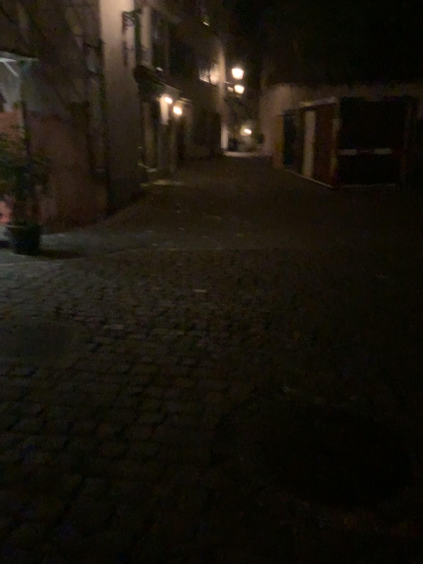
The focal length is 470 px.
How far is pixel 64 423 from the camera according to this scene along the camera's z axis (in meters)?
2.46

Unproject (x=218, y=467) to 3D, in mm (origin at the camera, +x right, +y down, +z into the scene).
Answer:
(34, 859, 2115)

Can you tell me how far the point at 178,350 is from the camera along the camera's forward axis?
3.35m

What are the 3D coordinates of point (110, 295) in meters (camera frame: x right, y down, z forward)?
(-1.01, 0.19, 4.73)

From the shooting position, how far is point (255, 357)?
128 inches

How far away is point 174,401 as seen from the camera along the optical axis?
8.76ft

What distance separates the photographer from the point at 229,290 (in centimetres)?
493

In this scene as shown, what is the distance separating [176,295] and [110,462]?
2.68m

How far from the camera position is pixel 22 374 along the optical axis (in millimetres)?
2990

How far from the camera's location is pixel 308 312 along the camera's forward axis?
4219mm

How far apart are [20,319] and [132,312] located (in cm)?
93

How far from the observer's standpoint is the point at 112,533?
1756 millimetres

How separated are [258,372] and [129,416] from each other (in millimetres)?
905

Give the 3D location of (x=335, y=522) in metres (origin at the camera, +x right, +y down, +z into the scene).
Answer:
(0.48, 0.94, 1.80)

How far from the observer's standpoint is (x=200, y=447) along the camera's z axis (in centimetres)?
226
